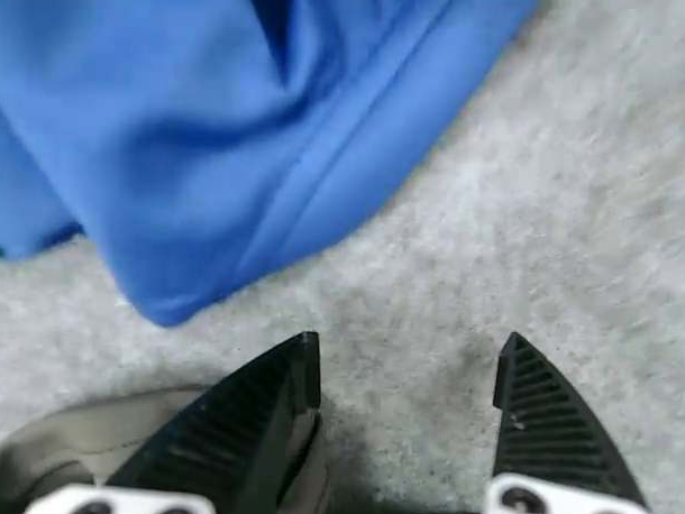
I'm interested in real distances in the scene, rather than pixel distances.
(1) Could you work out the distance between the point at <231, 203> and the point at <664, 411>? Roughly is fine.
Solution: About 6 inches, straight-line.
(2) Depth check: is the point at <191, 406> in front of the point at <420, 275> from the camera's point of view? Yes or no?
Solution: Yes.
(3) how far away is the point at <664, 411> from the camera in this shot
Roughly is fine.
Solution: About 6 inches from the camera.
(4) I want to know how far the point at <648, 235> is from the camera. Roughly is fine.
Solution: Estimated at 5 inches.
